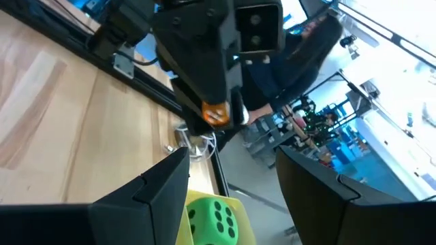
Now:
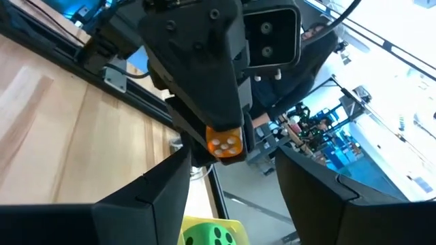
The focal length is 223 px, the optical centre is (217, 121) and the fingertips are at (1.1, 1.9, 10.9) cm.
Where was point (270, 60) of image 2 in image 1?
[258, 47]
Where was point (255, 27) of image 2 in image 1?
[245, 19]
